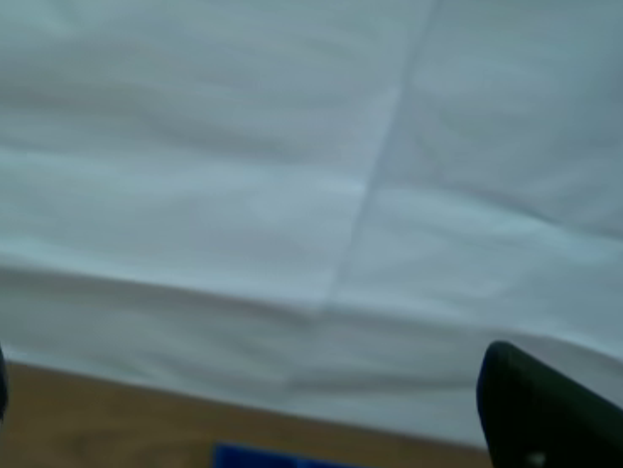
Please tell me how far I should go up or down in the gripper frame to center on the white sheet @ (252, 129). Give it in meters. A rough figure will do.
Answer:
down 0.08 meters
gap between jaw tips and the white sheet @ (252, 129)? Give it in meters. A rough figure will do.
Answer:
0.31 meters
